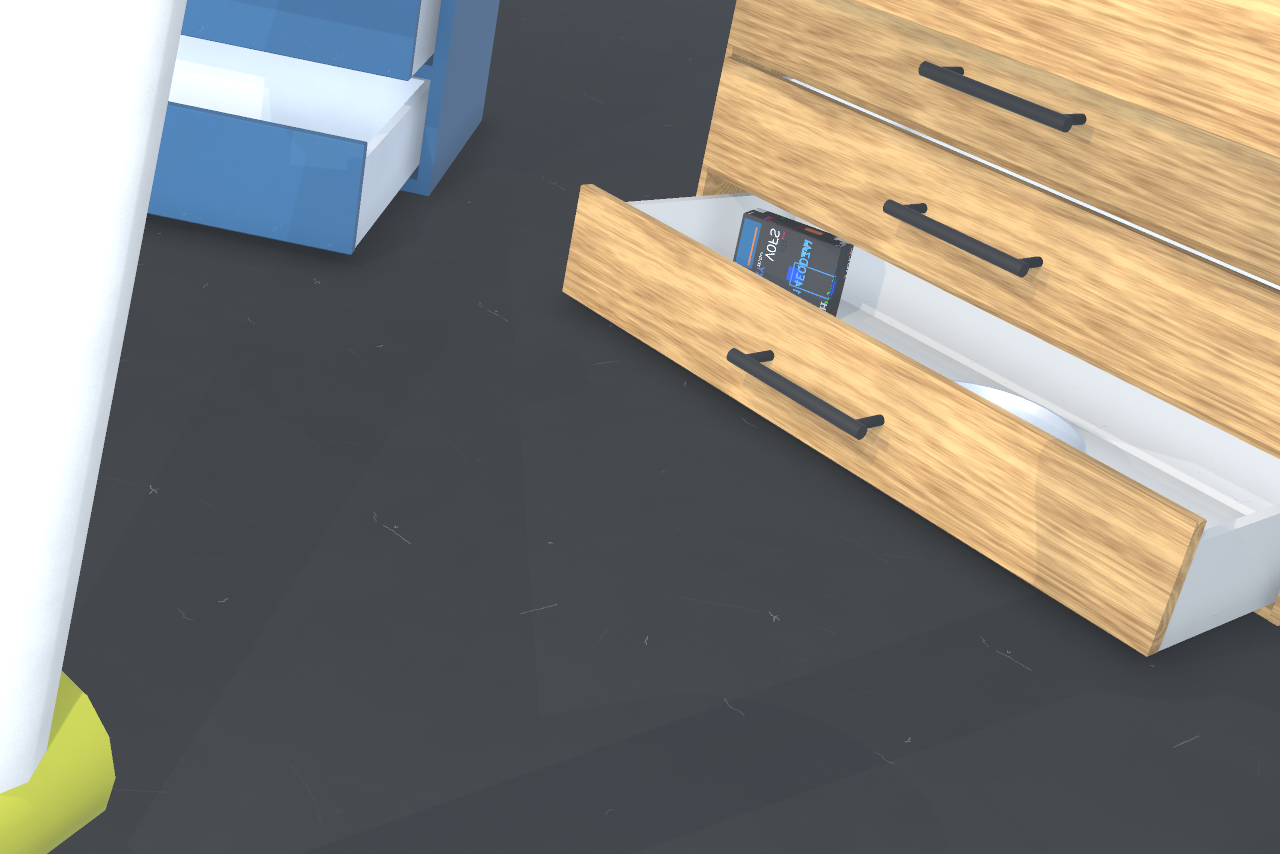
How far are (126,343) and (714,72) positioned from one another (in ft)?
4.226

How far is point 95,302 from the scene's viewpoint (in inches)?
17.65

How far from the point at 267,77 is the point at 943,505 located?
85.4cm

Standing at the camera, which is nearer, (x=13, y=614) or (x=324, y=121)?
(x=13, y=614)

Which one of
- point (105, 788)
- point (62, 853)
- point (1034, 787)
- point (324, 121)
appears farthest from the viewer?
point (324, 121)

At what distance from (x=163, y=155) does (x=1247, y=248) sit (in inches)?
32.67

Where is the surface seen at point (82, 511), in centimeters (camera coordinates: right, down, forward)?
(-16.4, 2.5, 49.2)

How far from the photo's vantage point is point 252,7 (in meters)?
1.455

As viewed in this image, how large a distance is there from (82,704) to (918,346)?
98.8 cm

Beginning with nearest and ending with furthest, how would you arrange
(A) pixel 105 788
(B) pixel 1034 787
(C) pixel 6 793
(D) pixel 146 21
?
1. (D) pixel 146 21
2. (C) pixel 6 793
3. (A) pixel 105 788
4. (B) pixel 1034 787

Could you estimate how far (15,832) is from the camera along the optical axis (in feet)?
1.739

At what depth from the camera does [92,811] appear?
56.9 centimetres

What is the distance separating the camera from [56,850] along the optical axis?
712 mm

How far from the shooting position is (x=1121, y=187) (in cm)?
113.8

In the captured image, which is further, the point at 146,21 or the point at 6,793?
the point at 6,793

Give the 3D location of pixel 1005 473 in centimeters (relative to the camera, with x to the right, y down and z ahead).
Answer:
(23.7, 3.0, 108.2)

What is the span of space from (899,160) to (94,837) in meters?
0.803

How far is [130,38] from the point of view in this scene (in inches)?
16.18

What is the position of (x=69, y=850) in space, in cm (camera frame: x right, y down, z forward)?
(-24.4, 18.1, 71.4)

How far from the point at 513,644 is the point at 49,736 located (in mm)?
395

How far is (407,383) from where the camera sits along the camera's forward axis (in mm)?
1202

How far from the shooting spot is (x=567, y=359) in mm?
1296
